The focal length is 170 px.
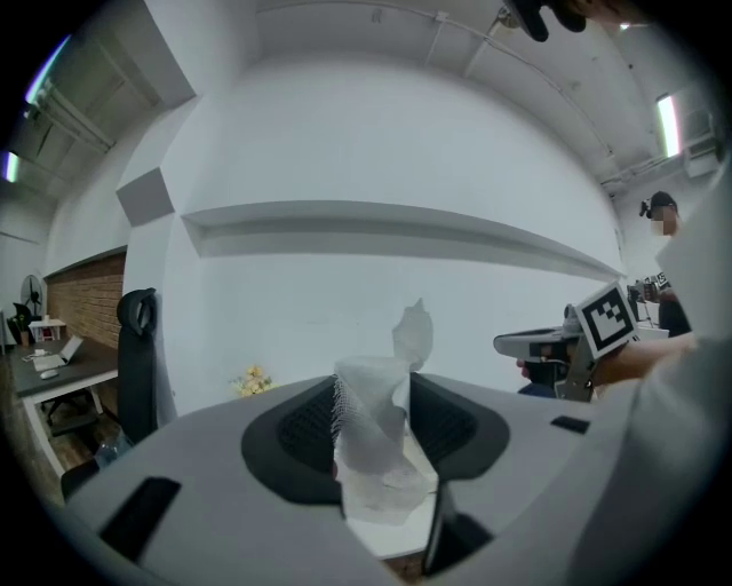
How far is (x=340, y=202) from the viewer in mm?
557

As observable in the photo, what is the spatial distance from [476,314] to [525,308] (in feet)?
1.396

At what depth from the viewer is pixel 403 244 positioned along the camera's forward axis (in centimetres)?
74.1

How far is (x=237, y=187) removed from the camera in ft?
1.624

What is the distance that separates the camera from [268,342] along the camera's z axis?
25.20 inches

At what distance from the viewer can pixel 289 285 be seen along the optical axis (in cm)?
66.5

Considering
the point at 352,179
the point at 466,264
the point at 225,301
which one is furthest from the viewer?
the point at 466,264

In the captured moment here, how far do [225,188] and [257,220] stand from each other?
18.6 cm

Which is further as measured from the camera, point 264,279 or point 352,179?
point 264,279

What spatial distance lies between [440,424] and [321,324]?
2.121ft

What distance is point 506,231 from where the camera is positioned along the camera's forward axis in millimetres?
728

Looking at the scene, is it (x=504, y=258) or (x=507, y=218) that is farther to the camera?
(x=504, y=258)

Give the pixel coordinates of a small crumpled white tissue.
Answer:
[373, 445]

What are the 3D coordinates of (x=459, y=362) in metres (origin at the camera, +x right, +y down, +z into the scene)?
(0.444, 0.341, 0.756)

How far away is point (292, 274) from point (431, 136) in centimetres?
89.3

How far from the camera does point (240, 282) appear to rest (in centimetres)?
63.4

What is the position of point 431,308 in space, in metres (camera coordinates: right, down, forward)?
(0.284, 0.071, 0.745)

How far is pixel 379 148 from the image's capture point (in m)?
0.576
